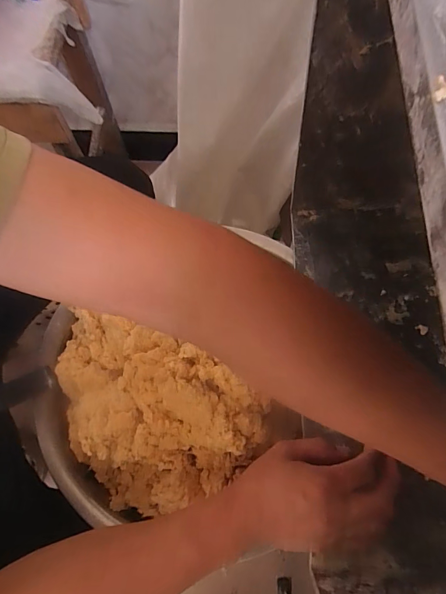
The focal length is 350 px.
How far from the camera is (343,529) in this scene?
0.28 meters

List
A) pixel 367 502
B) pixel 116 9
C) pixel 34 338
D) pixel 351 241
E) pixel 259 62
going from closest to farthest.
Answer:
pixel 367 502 < pixel 351 241 < pixel 259 62 < pixel 116 9 < pixel 34 338

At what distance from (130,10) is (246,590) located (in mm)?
1032

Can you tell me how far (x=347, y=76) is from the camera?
0.907ft

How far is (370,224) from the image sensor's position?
0.41 m

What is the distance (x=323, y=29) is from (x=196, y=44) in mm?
317

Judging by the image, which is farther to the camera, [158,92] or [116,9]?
[158,92]

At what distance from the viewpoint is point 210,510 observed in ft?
0.98

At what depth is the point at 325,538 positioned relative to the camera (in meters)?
0.28

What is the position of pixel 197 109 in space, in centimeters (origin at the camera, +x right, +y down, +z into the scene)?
(-4.1, -28.4, 56.7)

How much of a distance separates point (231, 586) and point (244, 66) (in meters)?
0.85

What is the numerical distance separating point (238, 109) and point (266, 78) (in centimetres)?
5.4

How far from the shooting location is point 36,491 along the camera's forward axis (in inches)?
16.29

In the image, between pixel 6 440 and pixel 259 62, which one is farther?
pixel 259 62

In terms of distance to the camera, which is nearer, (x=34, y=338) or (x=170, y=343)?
(x=170, y=343)

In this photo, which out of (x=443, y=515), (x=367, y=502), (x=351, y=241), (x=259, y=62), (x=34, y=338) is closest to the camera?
(x=367, y=502)

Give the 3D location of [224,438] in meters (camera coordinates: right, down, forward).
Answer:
(0.000, 0.148, 0.350)

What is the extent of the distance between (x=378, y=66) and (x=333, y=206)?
0.17m

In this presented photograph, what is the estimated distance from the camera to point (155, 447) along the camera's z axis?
40.4 centimetres

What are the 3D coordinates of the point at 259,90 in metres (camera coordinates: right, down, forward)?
(0.051, -0.292, 0.532)

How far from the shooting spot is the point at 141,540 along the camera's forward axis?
0.949ft

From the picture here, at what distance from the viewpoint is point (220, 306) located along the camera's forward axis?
7.91 inches

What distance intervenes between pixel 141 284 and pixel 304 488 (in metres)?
0.22
